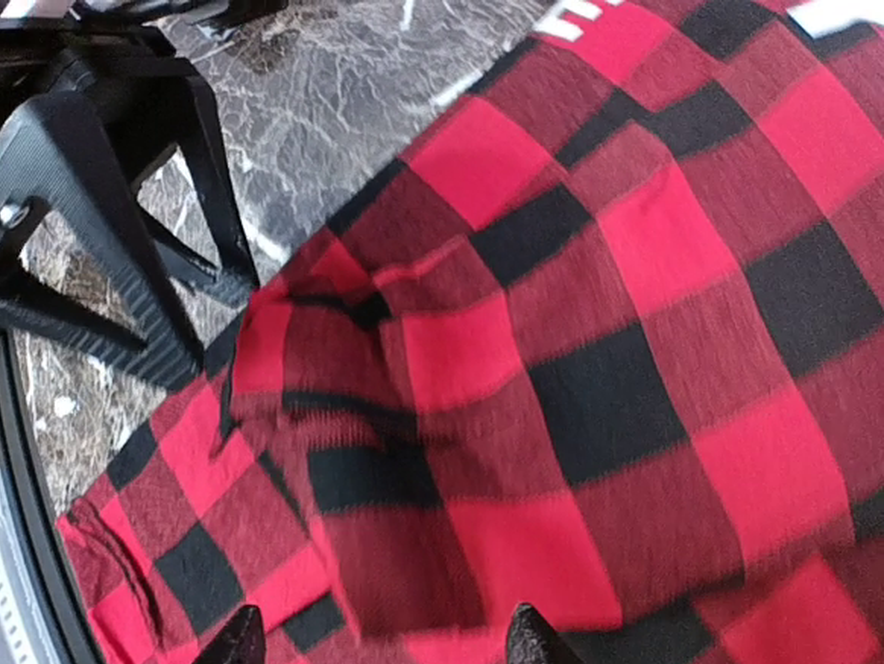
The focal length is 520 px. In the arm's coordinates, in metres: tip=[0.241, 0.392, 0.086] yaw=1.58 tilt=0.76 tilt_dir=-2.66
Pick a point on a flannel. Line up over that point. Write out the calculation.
Flannel: at (565, 373)
Where the gripper would land: (457, 582)
Error right in the image ≈ 0.032 m
Error up in the image ≈ 0.061 m
Image right, in the arm's axes = (cos(yaw), sin(yaw)) = (cos(1.58), sin(1.58)) = (-0.009, 1.000)
Image up, in the arm's axes = (-sin(yaw), cos(yaw)) = (-1.000, -0.009)
Move = error right · image right + error up · image up = 0.032 · (-0.009, 1.000) + 0.061 · (-1.000, -0.009) = (-0.061, 0.031) m
Target = tip + move = (0.241, 0.392) + (-0.061, 0.031) = (0.180, 0.423) m
Distance to move = √((-0.061)² + 0.031²) = 0.068 m
Lined up to begin with (within 0.02 m)? 0.068 ≥ 0.02, so no
